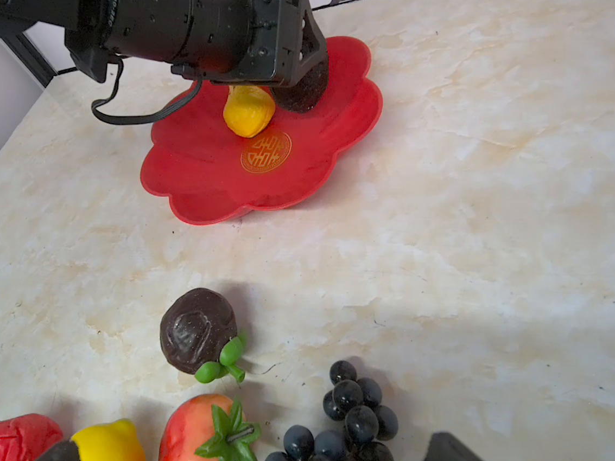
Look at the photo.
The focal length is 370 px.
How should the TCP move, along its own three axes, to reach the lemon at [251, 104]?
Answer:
left: 0.6 centimeters, up: 4.4 centimeters, forward: 36.0 centimeters
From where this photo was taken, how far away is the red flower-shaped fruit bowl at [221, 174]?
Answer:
41.9 centimeters
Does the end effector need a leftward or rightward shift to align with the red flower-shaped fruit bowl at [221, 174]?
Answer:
left
